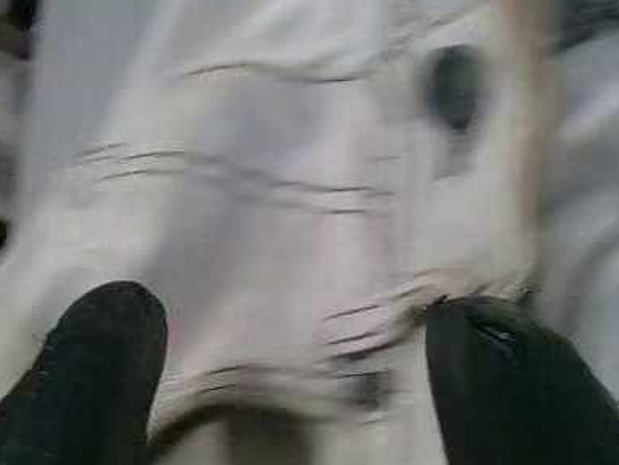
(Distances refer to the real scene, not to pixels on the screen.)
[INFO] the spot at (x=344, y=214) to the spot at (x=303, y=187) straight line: 15 mm
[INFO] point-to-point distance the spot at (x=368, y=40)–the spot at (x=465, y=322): 122 mm
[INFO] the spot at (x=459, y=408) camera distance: 91 mm
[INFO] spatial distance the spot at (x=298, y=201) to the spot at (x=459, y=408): 95 mm
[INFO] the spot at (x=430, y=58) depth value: 172 mm
